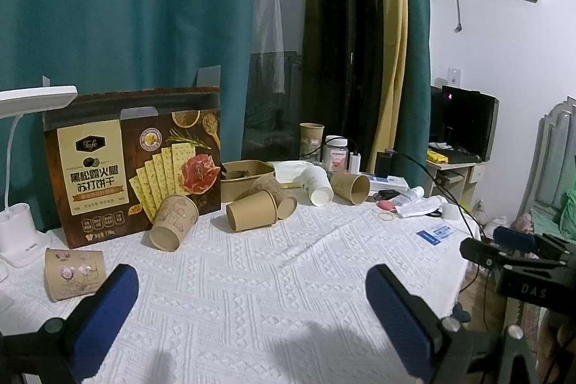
Prompt: Is it wrong to say the patterned cup at pixel <172, 223> isn't to the right of the flower-printed cup at pixel <73, 274>?
Response: yes

Prompt: If the arm must grab whichever item is horizontally nearer the left edge of the image, which does it take, the flower-printed cup at pixel <73, 274> or the white cup at pixel <316, 184>?
Response: the flower-printed cup

Prompt: Which side of the white cup at pixel <316, 184> is the midpoint between the white cup at pixel <316, 184> and the patterned cup at pixel <172, 223>, left or right?
Response: left

